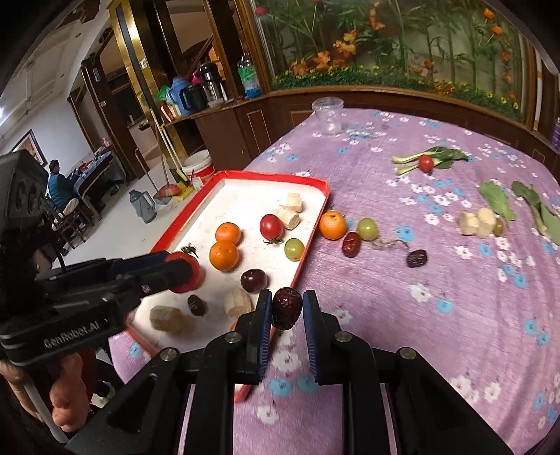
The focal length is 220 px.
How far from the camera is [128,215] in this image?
2.13m

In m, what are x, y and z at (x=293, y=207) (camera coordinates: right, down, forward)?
(0.011, -0.046, 0.290)

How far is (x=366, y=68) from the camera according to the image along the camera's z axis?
907mm

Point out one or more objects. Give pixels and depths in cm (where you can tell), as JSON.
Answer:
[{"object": "dark plum", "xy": [254, 280], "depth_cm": 22.0}, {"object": "small tomato", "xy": [426, 163], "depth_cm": 30.6}, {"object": "green grape", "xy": [293, 249], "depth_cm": 24.3}, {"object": "clear cup", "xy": [327, 116]}, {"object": "dark wrinkled date", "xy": [286, 308], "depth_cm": 11.6}]

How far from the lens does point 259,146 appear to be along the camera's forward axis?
1492 millimetres

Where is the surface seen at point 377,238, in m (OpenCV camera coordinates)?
(0.114, -0.004, 0.252)

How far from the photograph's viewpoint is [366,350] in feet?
0.23

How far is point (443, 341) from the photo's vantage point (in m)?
0.15

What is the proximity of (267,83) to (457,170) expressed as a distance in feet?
4.42

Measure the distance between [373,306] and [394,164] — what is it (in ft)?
0.94

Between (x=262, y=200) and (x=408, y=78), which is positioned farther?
(x=408, y=78)

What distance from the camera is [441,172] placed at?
31.0 cm

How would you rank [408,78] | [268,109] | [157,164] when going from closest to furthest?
[408,78] → [268,109] → [157,164]

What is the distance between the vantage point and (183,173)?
190.8cm

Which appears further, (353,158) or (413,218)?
(353,158)

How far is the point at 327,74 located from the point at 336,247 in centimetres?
128.3

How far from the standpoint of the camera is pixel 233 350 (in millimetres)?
73

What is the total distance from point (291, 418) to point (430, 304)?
0.17 meters
